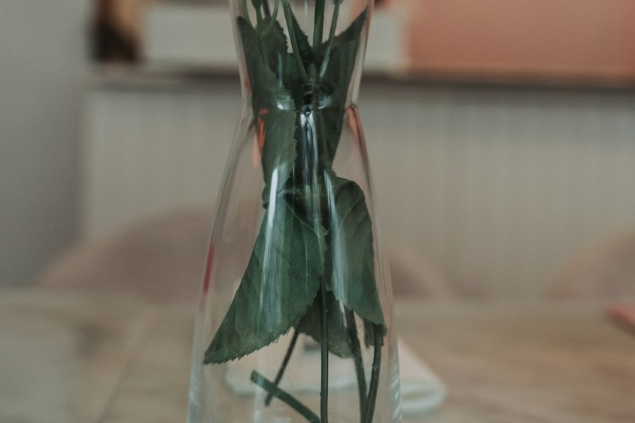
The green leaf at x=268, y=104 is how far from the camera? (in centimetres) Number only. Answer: 44.2
